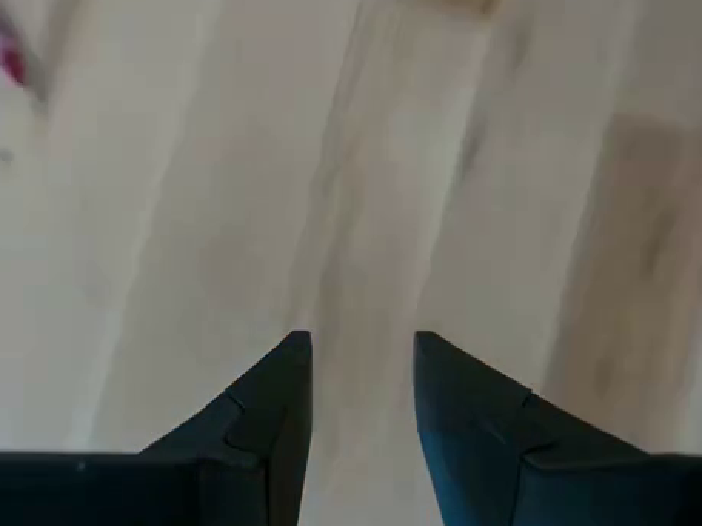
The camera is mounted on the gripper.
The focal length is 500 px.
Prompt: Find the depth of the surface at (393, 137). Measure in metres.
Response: 0.164 m

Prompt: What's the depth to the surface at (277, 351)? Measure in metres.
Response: 0.090 m

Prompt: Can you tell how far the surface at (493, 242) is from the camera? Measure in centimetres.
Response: 16.3 cm

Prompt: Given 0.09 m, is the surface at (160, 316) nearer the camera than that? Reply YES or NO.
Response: NO

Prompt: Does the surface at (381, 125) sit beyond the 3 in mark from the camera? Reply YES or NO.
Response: YES

